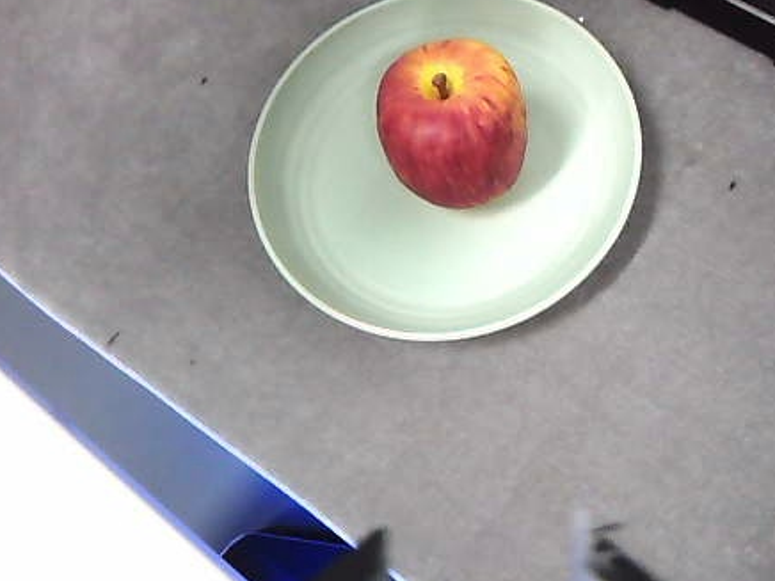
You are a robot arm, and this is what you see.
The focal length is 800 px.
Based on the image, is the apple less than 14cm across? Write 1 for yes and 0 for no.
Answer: 1
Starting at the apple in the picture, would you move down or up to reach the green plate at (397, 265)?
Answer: down
